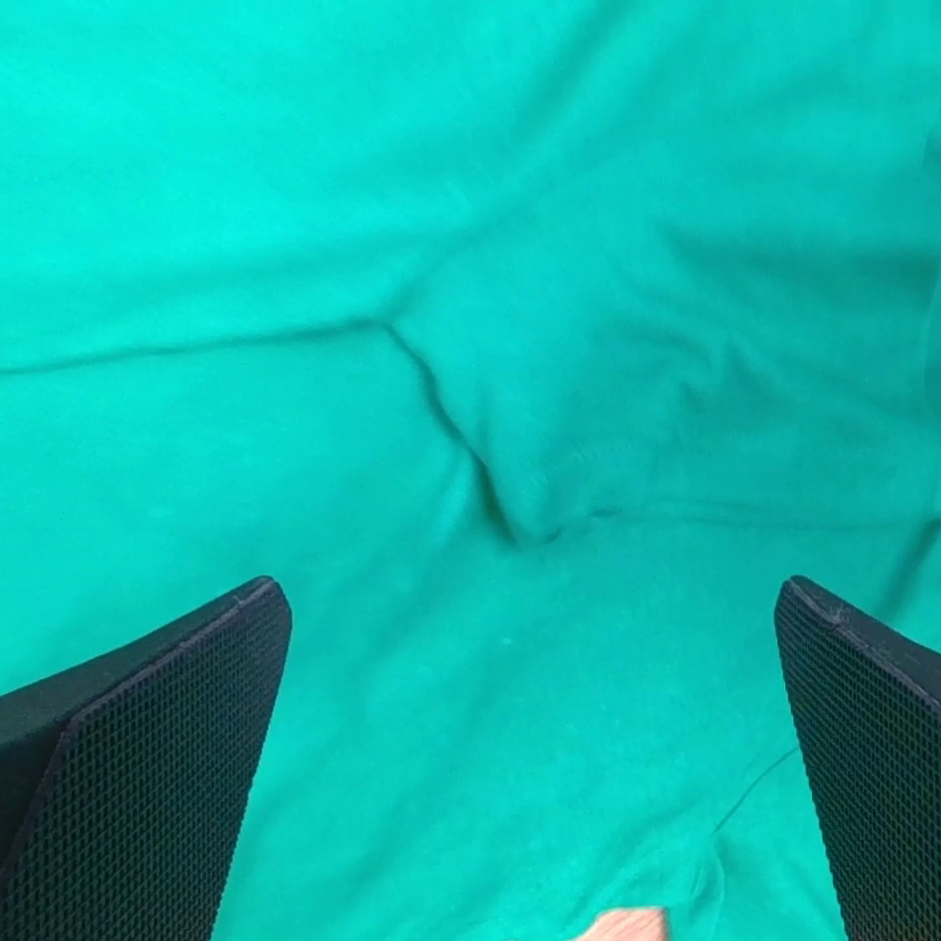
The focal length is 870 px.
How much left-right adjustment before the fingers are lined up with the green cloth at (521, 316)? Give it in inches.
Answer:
left by 0.3 inches
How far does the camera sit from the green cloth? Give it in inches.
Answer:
10.5 inches
